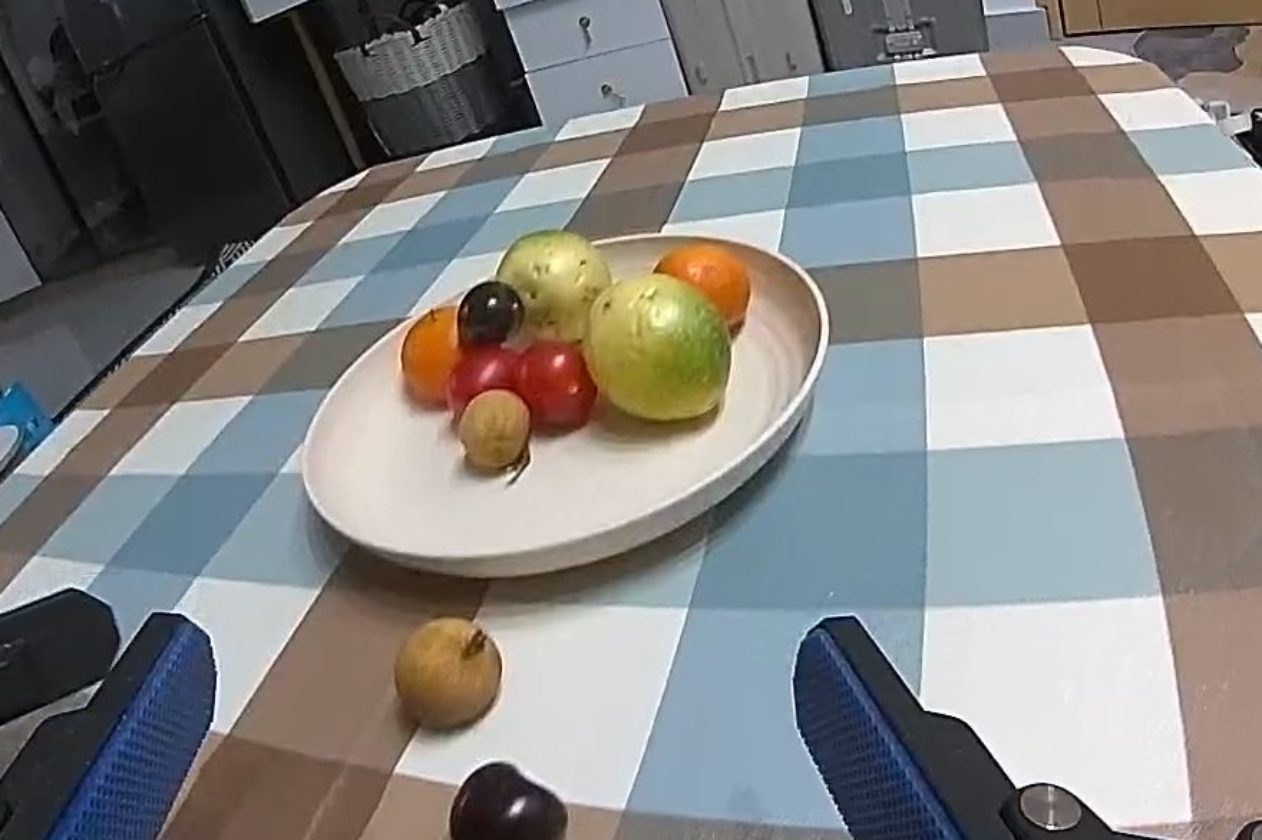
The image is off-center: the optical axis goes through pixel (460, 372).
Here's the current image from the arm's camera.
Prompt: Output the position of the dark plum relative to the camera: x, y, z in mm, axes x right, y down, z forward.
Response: (1, 91, 178)

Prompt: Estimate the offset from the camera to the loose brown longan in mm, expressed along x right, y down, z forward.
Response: (-15, 68, 219)

